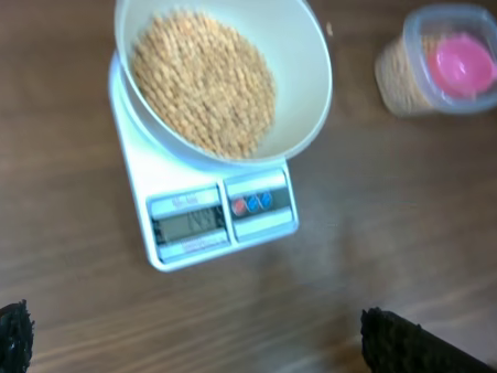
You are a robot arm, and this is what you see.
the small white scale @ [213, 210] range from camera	316 mm
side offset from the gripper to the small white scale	Right 6 mm
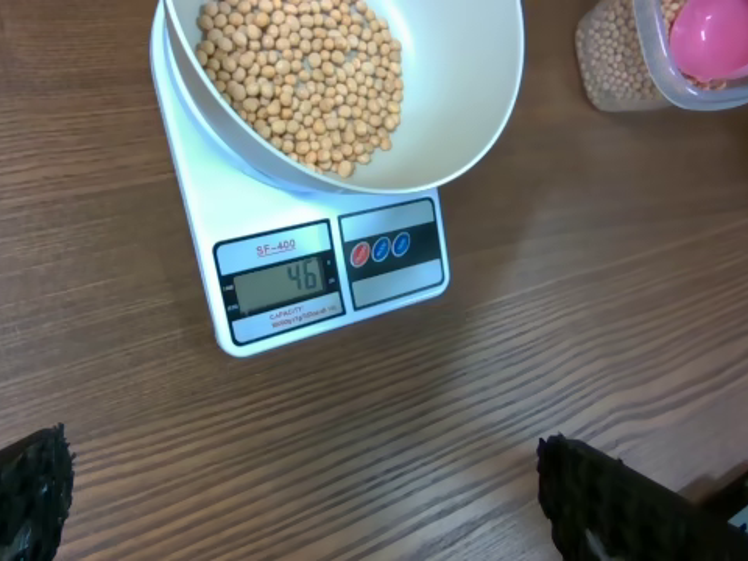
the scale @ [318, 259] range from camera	277 mm
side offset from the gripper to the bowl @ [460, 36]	Right 74 mm
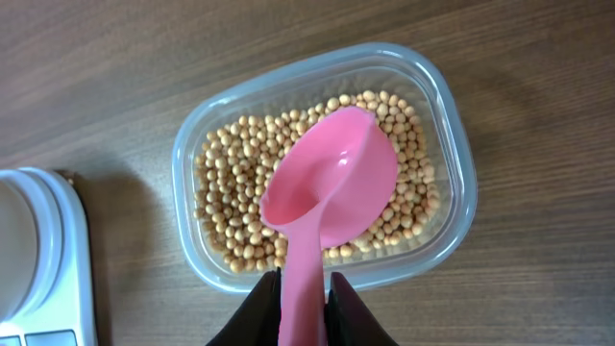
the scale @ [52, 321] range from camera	279 mm
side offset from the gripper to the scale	Left 228 mm
